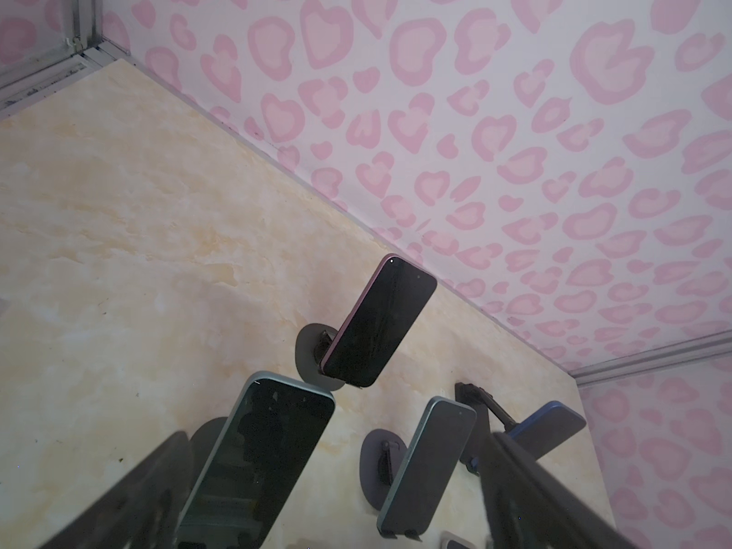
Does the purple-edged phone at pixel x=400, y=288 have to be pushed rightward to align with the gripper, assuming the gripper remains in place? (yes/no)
No

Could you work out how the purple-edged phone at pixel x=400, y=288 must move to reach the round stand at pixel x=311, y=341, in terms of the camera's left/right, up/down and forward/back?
0.098 m left, 0.069 m down and 0.086 m forward

